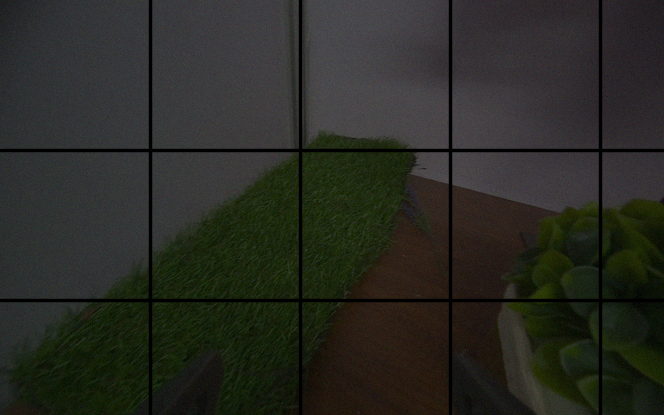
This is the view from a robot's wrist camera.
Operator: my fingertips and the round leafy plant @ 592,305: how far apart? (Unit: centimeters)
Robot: approximately 12.4 centimeters
